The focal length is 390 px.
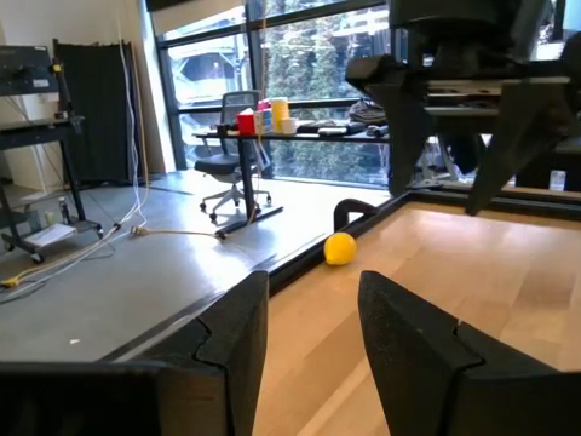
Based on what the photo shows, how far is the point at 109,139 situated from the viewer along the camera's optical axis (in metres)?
3.767

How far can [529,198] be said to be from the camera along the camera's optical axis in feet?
2.329

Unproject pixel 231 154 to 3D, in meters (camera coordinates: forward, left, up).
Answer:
(2.976, 0.449, 0.482)

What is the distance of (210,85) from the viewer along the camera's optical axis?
3997mm

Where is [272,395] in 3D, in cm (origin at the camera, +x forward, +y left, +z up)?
(31.3, 1.4, -14.3)

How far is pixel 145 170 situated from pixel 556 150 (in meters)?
3.546

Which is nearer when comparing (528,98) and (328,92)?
(528,98)

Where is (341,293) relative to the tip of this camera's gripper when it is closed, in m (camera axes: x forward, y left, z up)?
(0.349, -0.052, -0.068)

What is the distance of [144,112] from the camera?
399.9 centimetres

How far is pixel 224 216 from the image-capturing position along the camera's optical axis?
298.4cm

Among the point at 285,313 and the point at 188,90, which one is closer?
the point at 285,313

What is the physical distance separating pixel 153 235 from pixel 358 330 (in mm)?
2539

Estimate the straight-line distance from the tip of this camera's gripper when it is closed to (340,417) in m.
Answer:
0.223

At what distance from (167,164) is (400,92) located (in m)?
4.165

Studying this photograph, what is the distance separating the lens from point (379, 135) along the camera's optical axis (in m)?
1.844

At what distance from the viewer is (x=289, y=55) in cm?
353.8

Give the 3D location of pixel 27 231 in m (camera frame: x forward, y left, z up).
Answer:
(2.633, 1.816, -0.096)

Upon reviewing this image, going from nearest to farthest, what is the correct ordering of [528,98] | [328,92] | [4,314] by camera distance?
[528,98] → [4,314] → [328,92]

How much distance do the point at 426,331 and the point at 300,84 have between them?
3.706m

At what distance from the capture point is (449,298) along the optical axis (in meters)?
0.439

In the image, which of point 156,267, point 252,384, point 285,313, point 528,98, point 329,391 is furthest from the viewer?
point 156,267

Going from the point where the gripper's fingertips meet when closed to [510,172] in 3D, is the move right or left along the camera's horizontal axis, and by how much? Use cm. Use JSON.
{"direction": "right", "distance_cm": 12.3}

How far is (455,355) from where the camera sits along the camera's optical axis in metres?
0.062

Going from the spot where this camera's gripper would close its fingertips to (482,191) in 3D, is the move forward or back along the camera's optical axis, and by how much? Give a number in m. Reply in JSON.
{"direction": "forward", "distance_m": 0.133}

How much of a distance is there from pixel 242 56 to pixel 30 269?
260.1cm

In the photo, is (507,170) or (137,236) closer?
(507,170)

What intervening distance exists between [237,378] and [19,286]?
254.4cm
